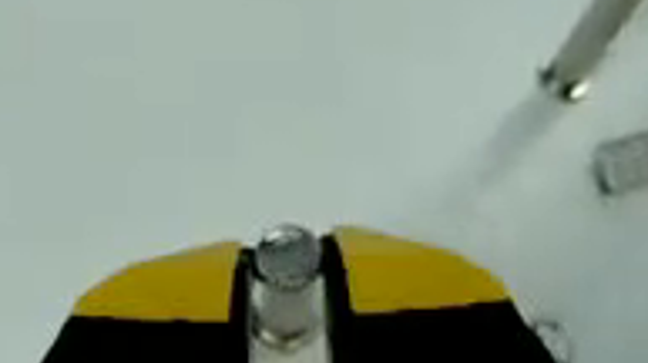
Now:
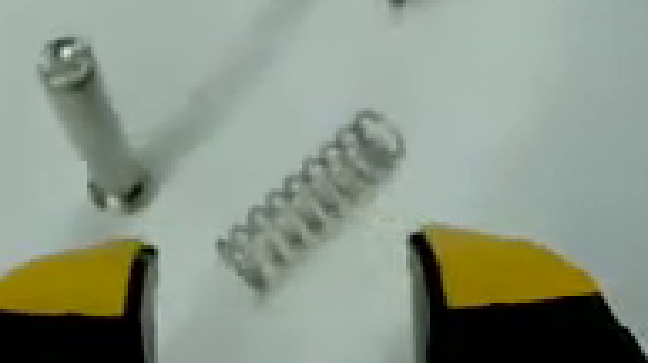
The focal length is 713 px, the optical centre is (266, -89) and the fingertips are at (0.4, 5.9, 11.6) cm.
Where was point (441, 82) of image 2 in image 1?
[624, 289]
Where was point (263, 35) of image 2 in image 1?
[463, 185]
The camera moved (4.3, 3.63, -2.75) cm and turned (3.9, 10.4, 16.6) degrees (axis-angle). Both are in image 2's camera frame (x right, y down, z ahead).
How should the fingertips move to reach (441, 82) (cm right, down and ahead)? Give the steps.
In image 1: (624, 289)
Lens distortion: too large to triangulate
Depth by eye ~ 19.3 cm
Right of the camera ~ 4.9 cm
Down from the camera ~ 4.8 cm
Offset = (right, down, depth) - fingertips = (4.9, 4.8, 19.3) - (0.4, 5.9, 11.6) = (4.5, -1.1, 7.7) cm
Between the fingers? no
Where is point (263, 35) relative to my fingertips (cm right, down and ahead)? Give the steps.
In image 1: (463, 185)
Lens distortion: too large to triangulate
Depth by eye ~ 20.7 cm
Right of the camera = (x - centre x) * depth / focal length = (263 - 266) * 20.7 / 713 = -0.1 cm
Down from the camera = (y - centre y) * depth / focal length = (35 - (-89)) * 20.7 / 713 = 3.6 cm
Offset = (right, down, depth) - fingertips = (-0.1, 3.6, 20.7) - (0.4, 5.9, 11.6) = (-0.5, -2.3, 9.1) cm
Between the fingers? no
